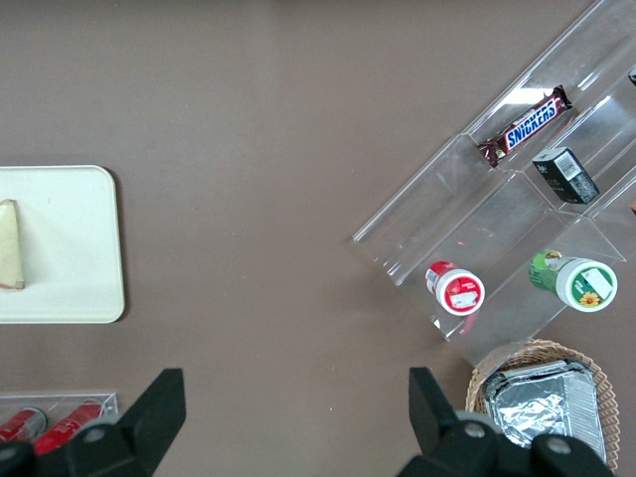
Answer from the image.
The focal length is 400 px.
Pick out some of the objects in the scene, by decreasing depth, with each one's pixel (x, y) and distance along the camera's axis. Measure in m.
1. chocolate bar: [495, 149], 0.524 m
2. black small box: [559, 167], 0.460 m
3. red white container: [460, 292], 0.420 m

